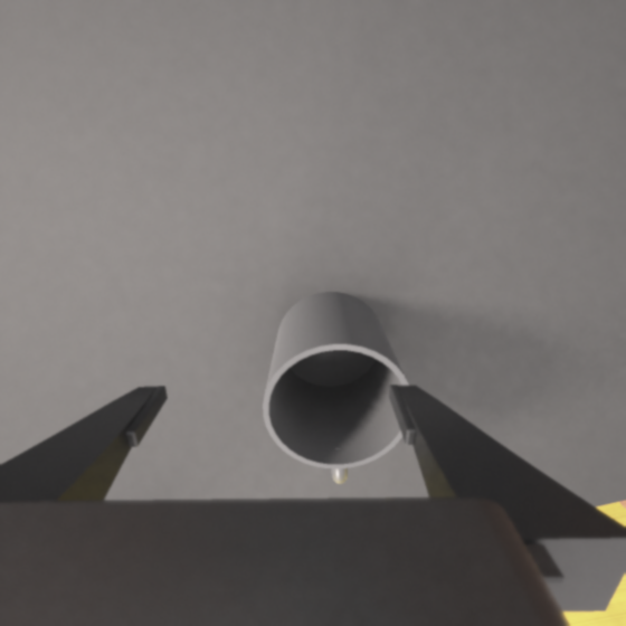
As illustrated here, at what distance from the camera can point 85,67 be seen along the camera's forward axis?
195 mm

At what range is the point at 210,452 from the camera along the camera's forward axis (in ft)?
0.969

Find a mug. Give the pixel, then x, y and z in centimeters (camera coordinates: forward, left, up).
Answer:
(332, 386), at (26.7, -1.5, -5.6)

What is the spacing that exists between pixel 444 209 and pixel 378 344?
0.105 meters

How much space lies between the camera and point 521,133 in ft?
0.681

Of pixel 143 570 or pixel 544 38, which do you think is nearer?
pixel 143 570

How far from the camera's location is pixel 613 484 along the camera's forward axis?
12.18 inches

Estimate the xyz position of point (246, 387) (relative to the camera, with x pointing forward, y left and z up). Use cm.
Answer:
(27.2, 5.2, -5.8)

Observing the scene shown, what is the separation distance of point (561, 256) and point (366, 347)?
16.4 cm

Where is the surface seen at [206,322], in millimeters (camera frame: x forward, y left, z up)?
(252, 77, -7)

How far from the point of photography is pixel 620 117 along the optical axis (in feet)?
0.671

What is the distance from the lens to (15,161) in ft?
0.697

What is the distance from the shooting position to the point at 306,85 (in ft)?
0.651

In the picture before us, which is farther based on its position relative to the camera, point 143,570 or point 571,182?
point 571,182

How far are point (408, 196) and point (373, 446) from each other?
0.502ft

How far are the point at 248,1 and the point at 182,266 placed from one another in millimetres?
153

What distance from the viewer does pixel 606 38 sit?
0.625 feet

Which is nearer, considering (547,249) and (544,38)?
(544,38)
